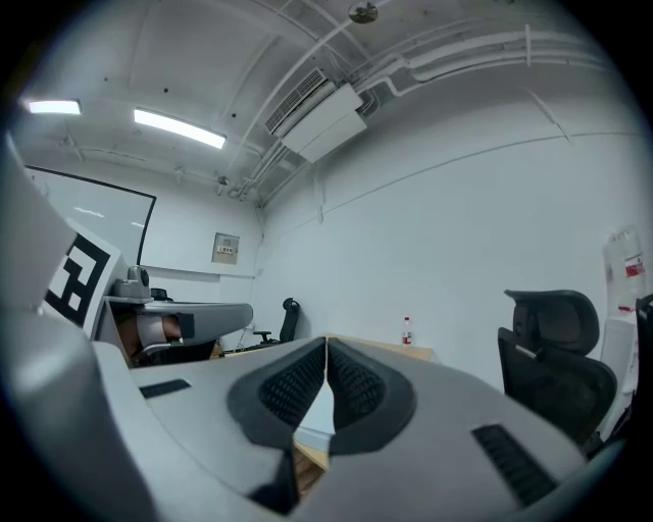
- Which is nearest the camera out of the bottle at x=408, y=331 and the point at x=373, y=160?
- The bottle at x=408, y=331.
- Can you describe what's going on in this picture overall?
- This is a wide fisheye view of a plain white room, seen from behind a grey gripper with dark ridged fingers. Pipes and bright lamps run across the ceiling, and black office chairs stand around the room. A whiteboard hangs on the wall to the left, and part of a person seems to be visible below it.
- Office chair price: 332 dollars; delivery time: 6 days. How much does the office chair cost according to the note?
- 332 dollars
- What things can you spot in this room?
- I can see black office chairs, a whiteboard, ceiling lights, pipes, a white unit up by the ceiling, a black-and-white square marker and the gripper's two dark ridged fingers.
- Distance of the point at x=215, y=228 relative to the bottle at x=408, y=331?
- About 3.31 m.
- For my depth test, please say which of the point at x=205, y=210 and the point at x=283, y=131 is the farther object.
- The point at x=205, y=210.
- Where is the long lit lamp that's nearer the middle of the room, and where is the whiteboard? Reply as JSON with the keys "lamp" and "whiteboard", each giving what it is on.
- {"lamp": "on the ceiling", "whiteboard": "on the wall"}
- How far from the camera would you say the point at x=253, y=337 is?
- About 2.63 m.
